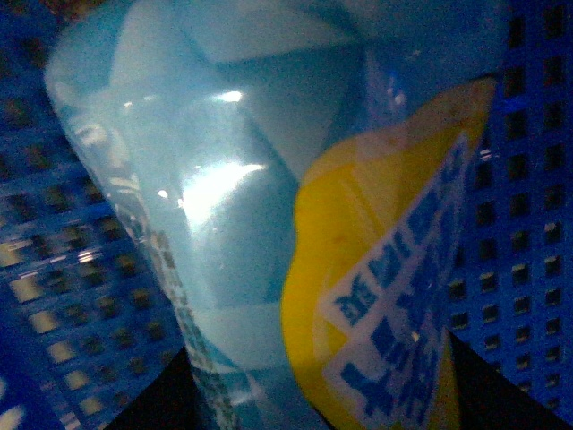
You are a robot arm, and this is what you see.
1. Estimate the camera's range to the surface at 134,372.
about 0.131m
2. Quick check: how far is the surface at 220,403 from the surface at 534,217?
about 0.125m
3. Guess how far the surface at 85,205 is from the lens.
about 0.111m
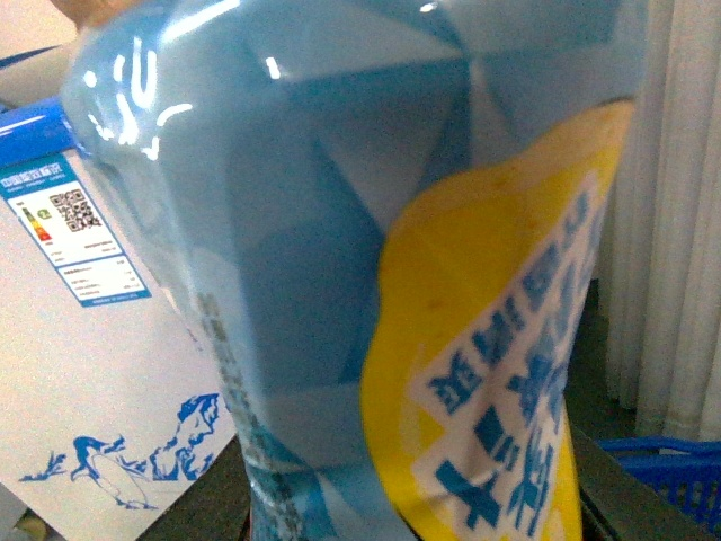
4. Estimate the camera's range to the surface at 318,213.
about 0.051m
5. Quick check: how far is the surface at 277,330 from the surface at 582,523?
about 0.054m
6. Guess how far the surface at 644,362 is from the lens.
about 0.638m
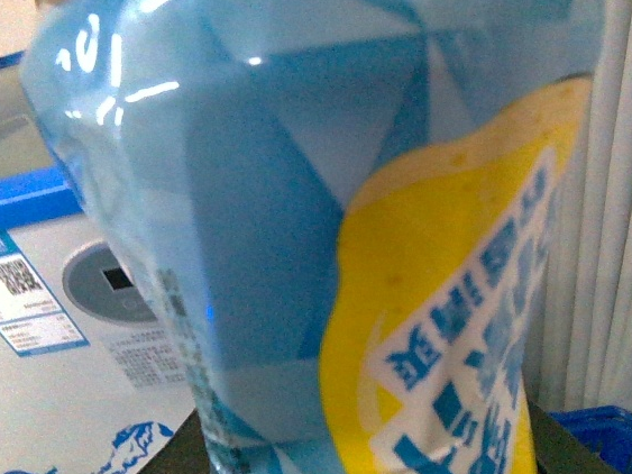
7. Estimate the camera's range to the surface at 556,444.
about 0.067m
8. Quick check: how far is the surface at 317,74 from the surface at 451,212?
about 0.023m
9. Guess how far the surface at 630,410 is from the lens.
about 0.522m
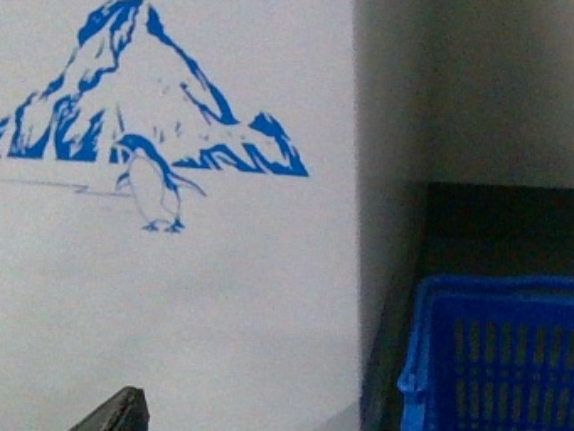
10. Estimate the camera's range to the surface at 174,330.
about 0.581m
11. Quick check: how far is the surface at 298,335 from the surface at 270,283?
about 0.059m
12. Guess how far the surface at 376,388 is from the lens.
about 0.677m
